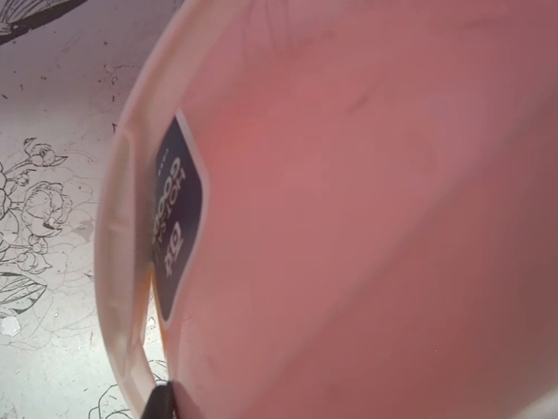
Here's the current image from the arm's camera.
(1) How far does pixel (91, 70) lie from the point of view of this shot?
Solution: 20.8 cm
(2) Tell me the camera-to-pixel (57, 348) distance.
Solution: 21.9 cm
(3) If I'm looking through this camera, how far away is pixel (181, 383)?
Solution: 8.4 cm
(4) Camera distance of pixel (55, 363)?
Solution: 22.0 cm
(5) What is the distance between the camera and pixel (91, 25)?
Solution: 20.5 cm
